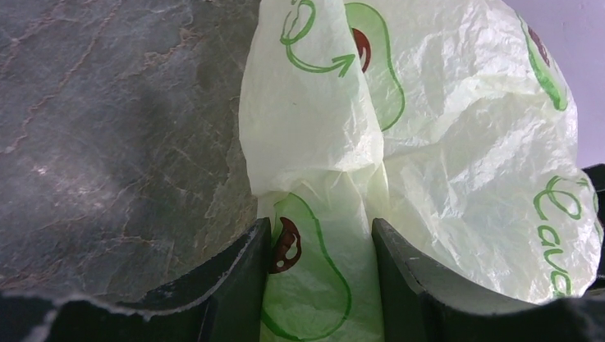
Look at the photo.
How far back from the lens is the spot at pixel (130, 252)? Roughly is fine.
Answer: 0.16 m.
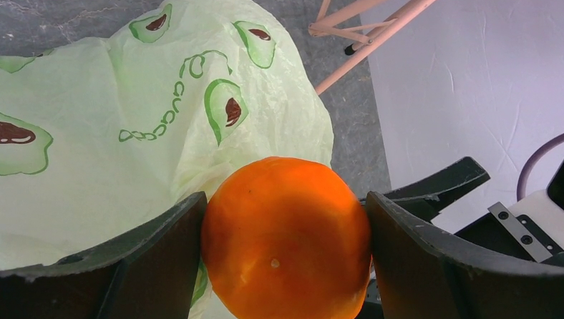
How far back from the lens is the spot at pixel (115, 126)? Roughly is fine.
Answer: 0.21 m.
